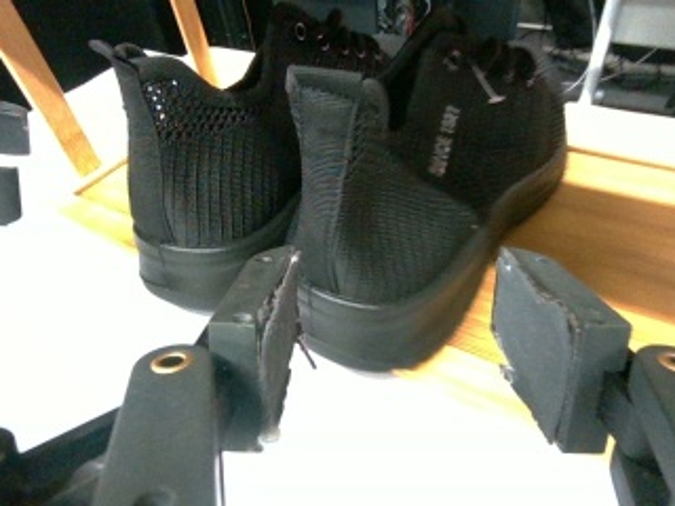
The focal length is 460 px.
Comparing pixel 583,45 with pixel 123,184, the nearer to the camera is pixel 123,184.
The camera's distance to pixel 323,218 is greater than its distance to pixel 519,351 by 3.3 inches.
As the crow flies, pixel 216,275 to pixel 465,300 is 4.8 inches.
